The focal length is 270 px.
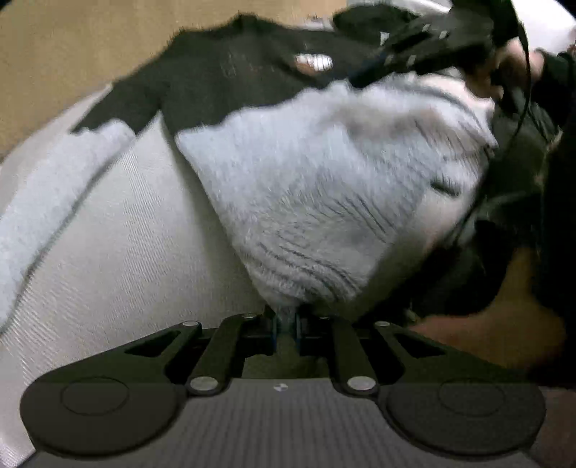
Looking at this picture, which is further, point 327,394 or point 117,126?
point 117,126

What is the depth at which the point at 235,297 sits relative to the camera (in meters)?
0.196

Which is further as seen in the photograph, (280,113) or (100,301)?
(280,113)

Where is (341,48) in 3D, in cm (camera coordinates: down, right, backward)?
(-39.7, 11.8, -41.5)

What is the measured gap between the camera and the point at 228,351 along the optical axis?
0.255 feet

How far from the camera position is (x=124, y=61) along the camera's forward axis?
1.160 feet

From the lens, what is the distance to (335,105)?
0.298m

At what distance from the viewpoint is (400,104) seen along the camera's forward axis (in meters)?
0.317

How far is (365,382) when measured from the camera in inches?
2.38

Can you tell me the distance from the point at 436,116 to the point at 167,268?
392 mm

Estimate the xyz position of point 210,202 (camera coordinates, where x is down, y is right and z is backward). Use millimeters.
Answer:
(-42, -66, -240)

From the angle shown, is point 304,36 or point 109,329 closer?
point 109,329

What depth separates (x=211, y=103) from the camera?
30.1cm

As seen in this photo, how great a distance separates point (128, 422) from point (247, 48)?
1.842 ft

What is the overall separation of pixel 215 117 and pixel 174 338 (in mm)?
270

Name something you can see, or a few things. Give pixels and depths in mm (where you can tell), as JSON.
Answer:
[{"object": "pale woven sofa seat", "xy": [119, 252], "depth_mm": 211}, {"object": "grey sleeve", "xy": [47, 202]}, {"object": "sweater", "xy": [324, 187]}]

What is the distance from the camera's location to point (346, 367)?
0.224 feet

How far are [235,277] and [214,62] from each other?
0.397 m
